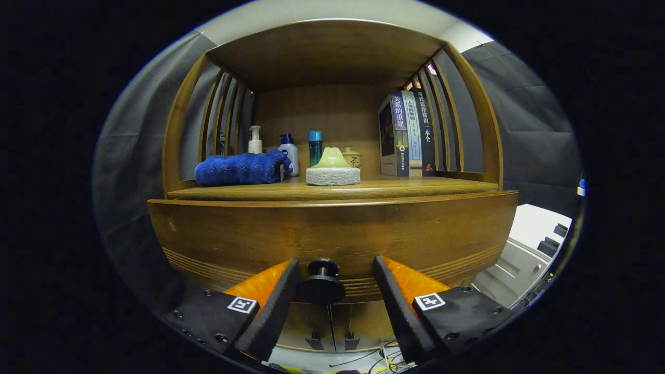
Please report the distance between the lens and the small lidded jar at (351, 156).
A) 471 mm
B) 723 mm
A
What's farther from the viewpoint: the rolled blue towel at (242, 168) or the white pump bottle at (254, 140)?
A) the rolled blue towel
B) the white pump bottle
B
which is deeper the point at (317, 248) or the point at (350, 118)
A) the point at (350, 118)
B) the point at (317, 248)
A
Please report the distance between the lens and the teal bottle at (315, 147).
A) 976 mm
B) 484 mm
B
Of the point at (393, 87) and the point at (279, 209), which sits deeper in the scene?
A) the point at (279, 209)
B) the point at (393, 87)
B
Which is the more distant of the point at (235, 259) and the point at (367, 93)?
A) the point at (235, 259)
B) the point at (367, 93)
B
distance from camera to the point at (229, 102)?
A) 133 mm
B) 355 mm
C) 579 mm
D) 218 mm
B
